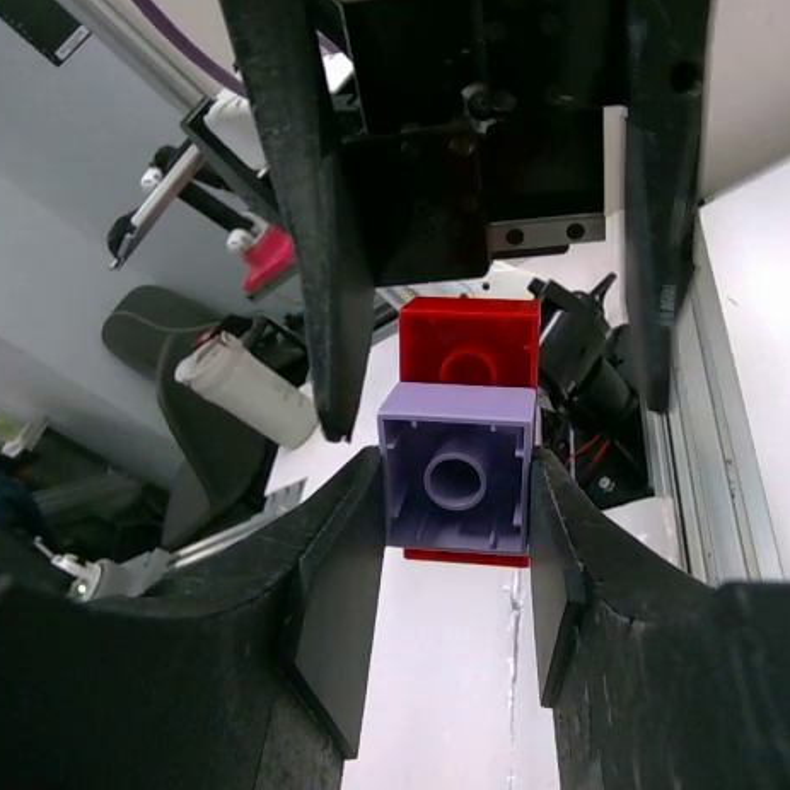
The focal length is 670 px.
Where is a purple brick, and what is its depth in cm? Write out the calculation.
Pixel: (456, 441)
Edges: (450, 549), (459, 386)
Span in the image = sqrt((459 - 450)^2 + (549 - 386)^2) = 163 px
Real span: about 3.5 cm
Distance from the camera = focal length * real span / span in the image = 670 * 3.5 / 163 = 14.4 cm
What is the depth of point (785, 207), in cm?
64.0
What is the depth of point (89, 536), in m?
2.915
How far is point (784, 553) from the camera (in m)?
0.448
